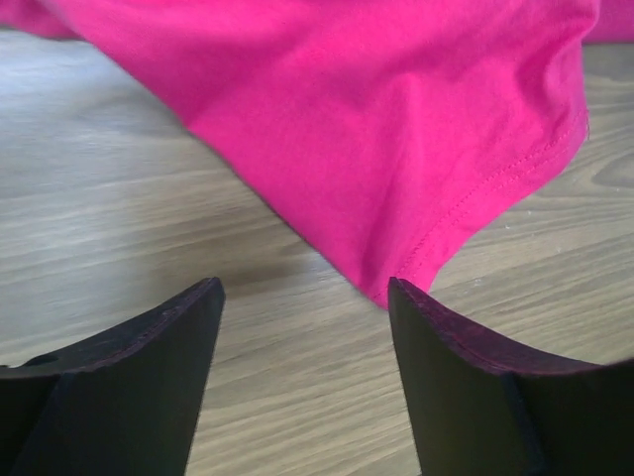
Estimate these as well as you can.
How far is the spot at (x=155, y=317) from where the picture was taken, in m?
0.102m from the camera.

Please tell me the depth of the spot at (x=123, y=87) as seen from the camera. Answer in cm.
Roughly 14.0cm from the viewpoint.

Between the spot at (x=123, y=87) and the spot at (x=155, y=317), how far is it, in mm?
I get 90mm.

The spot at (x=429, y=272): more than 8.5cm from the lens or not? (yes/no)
Yes.

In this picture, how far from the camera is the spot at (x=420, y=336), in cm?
Depth: 10.3cm.

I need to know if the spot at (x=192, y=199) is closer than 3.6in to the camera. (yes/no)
No.

